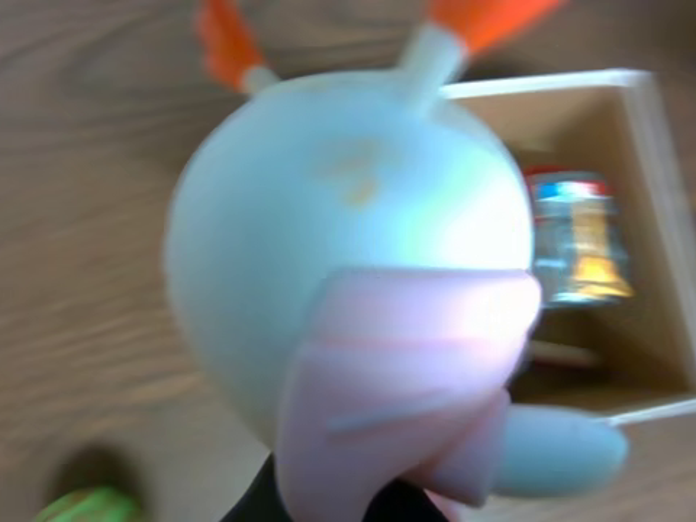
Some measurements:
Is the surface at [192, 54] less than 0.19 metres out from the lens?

No

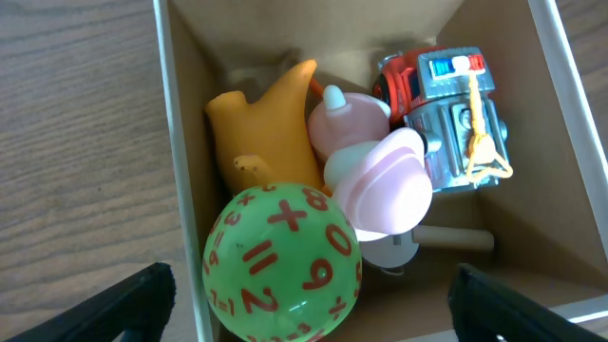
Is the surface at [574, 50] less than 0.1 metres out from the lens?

No

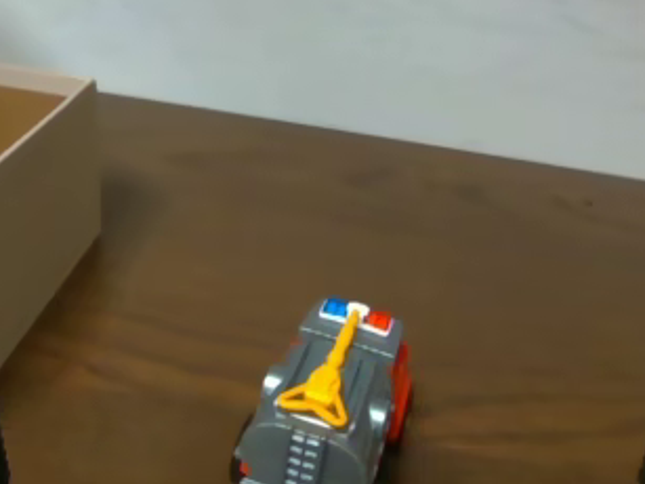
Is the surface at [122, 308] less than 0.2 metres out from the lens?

No

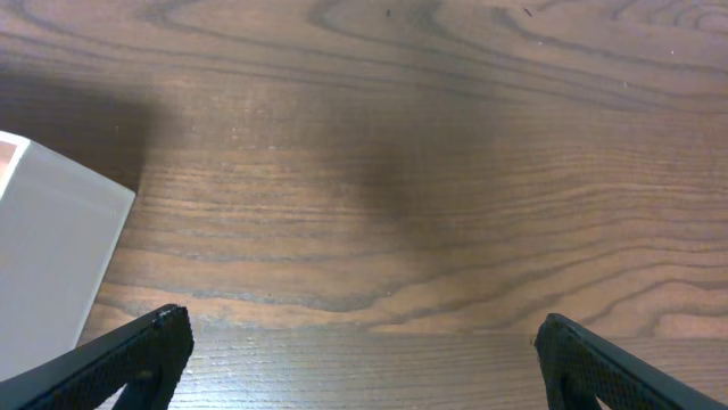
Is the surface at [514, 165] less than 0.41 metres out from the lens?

Yes

